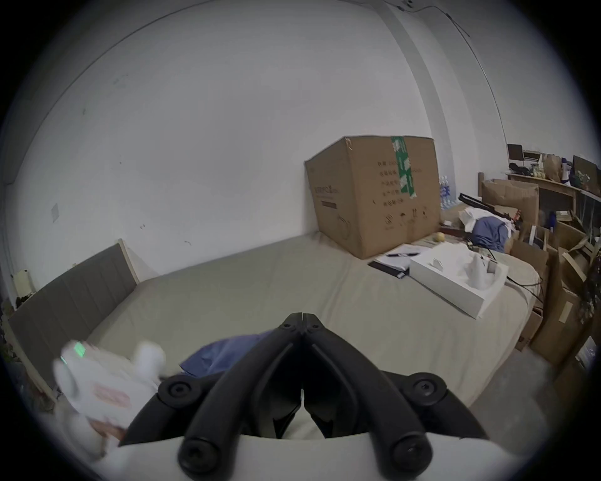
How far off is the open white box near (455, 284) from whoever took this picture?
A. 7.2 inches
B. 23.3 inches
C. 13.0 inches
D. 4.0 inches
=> C. 13.0 inches
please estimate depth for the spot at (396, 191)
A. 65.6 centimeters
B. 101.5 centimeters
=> A. 65.6 centimeters
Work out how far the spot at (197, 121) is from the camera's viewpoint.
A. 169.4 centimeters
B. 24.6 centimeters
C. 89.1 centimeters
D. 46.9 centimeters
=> C. 89.1 centimeters
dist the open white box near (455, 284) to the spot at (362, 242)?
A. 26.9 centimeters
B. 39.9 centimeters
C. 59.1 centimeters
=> B. 39.9 centimeters
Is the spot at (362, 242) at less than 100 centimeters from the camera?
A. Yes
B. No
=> A. Yes
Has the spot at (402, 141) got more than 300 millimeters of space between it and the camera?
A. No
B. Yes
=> B. Yes
